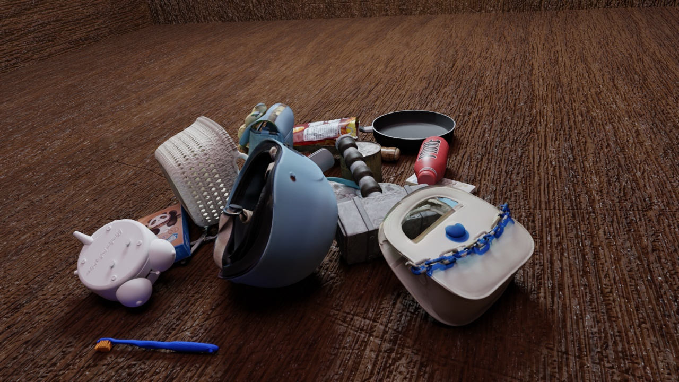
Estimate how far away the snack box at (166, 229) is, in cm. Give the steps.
Opposite edges: (158, 211), (179, 261)
Actual span across the view ≈ 10.0 cm
Span in pixels = √((179 - 158)² + (261 - 211)²) = 54 px
Focal length ≈ 490 px
Distance = focal length × actual span / span in pixels = 490 × 10.0 / 54 = 90.7 cm
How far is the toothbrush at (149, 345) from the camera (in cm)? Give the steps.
Opposite edges: (95, 344), (218, 346)
Actual span across the view ≈ 16.9 cm
Span in pixels = √((218 - 95)² + (346 - 344)²) = 123 px
Distance = focal length × actual span / span in pixels = 490 × 16.9 / 123 = 67.3 cm
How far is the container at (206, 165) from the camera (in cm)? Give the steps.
Opposite edges: (160, 144), (217, 223)
Actual span across the view ≈ 19.3 cm
Span in pixels = √((217 - 160)² + (223 - 144)²) = 97 px
Distance = focal length × actual span / span in pixels = 490 × 19.3 / 97 = 97.5 cm
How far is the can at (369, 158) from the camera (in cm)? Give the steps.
Opposite edges: (339, 160), (381, 160)
Actual span across the view ≈ 9.1 cm
Span in pixels = 381 - 339 = 42 px
Distance = focal length × actual span / span in pixels = 490 × 9.1 / 42 = 106.2 cm
